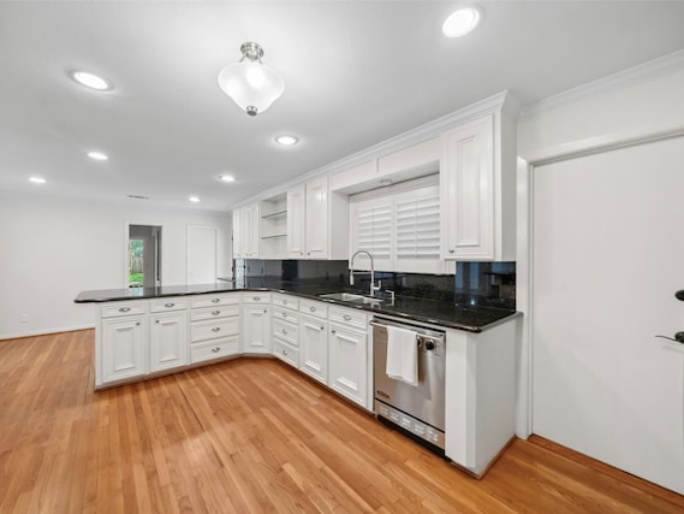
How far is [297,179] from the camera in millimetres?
3908

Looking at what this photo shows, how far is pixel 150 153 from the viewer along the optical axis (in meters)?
2.85

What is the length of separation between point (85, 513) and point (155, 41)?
2416 mm

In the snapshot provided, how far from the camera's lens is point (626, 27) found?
1.46m

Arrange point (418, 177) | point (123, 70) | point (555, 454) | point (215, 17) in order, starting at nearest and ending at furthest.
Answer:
point (215, 17), point (123, 70), point (555, 454), point (418, 177)

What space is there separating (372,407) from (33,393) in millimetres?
3235

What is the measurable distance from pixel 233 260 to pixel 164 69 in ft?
17.1

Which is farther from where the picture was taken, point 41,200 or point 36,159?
point 41,200

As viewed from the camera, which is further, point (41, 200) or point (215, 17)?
point (41, 200)

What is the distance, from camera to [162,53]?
145 centimetres

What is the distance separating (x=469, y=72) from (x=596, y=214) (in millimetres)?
1223

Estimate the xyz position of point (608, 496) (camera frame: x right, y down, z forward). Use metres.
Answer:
(1.48, 1.33, 1.70)

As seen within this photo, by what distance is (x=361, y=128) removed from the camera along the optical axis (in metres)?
2.42

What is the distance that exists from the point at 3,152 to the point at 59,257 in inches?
111

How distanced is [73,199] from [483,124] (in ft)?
21.2

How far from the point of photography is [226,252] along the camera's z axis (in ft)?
22.8

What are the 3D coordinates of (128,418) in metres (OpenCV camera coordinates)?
(-1.75, 1.32, 2.26)

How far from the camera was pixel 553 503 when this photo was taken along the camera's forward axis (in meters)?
1.64

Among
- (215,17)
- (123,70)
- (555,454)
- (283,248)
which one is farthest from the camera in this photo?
(283,248)

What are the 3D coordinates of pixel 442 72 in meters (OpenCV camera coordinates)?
(0.58, -1.06, 1.72)

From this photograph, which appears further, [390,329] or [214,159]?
[214,159]

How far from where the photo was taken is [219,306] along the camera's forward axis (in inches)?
138

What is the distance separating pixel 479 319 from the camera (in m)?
1.97
